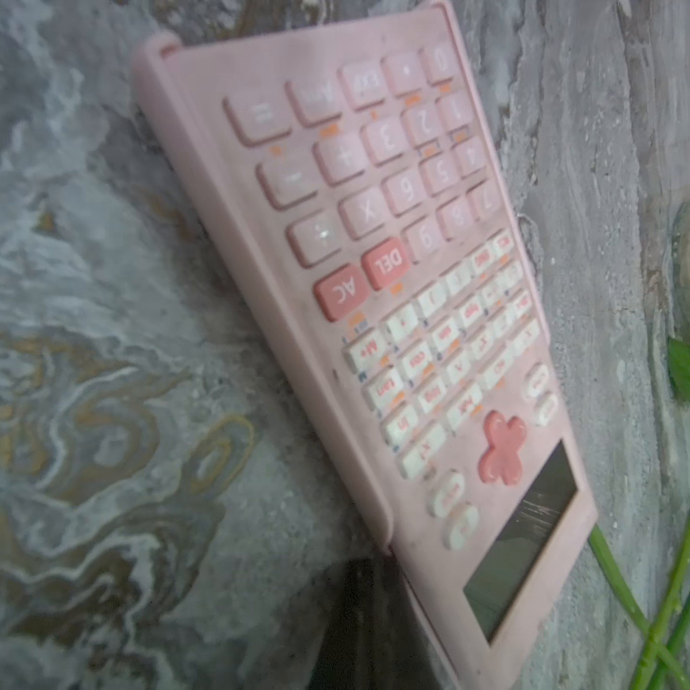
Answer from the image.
Is the green stem @ x=620, y=587 beyond where the jaws end up after a 8 centimeters advance along their pointing direction? True or false?
false
To center the gripper on the green stem @ x=620, y=587, go left or right?
right
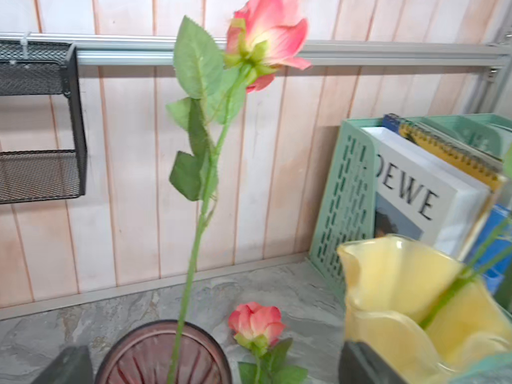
Is the purple vase beyond where the jaws end up after a 7 centimeters advance along their pointing direction? True or false?
true
To center the gripper on the purple vase, go left or right?
left
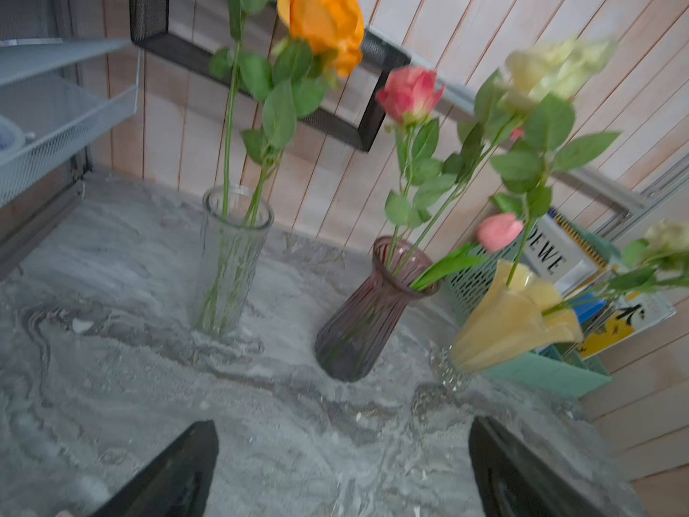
Is the stem @ x=234, y=74 beyond where the jaws end up after a 40 centimeters advance along their pointing direction? True or false?
false
To center the gripper on the stem @ x=234, y=74, go left or right?
left
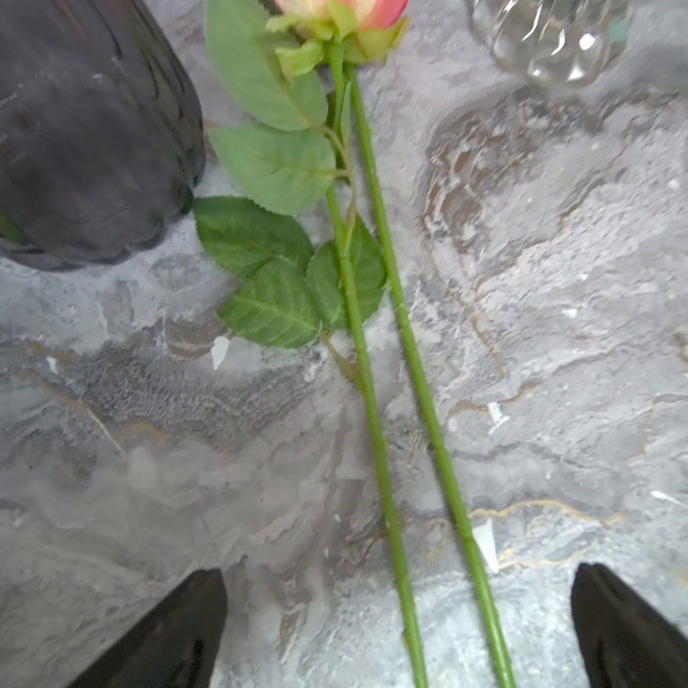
Is the stem @ x=473, y=555 beyond where the jaws end up after a 5.4 centimeters advance along their pointing direction? True or false?
false
To center the gripper on the stem @ x=473, y=555, go left or right?
right
